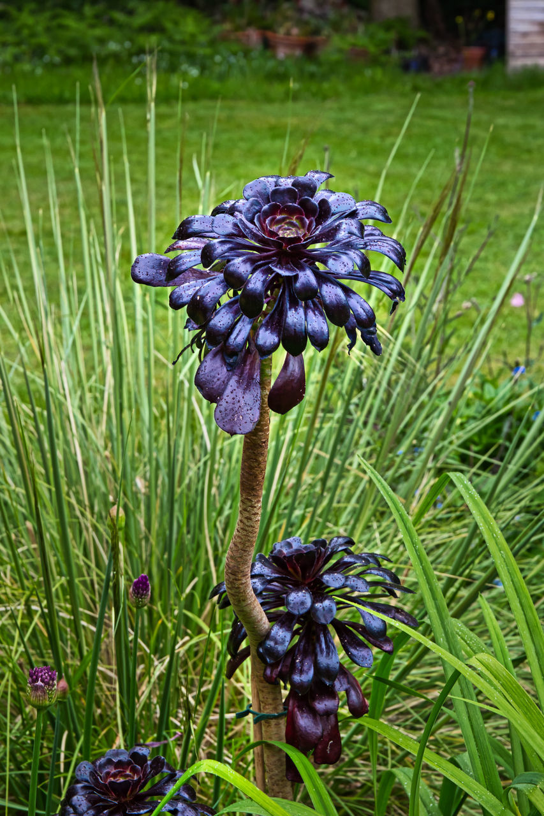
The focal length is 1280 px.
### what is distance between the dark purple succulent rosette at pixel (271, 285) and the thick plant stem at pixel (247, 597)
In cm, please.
25.7 centimetres

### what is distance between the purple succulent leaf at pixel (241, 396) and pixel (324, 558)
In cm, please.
24.7 centimetres

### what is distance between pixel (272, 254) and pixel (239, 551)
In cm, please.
24.0 centimetres

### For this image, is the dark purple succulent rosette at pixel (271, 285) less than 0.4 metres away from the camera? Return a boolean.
false

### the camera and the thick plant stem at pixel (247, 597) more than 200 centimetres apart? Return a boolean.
false

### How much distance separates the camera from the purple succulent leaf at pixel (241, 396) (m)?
0.941 metres

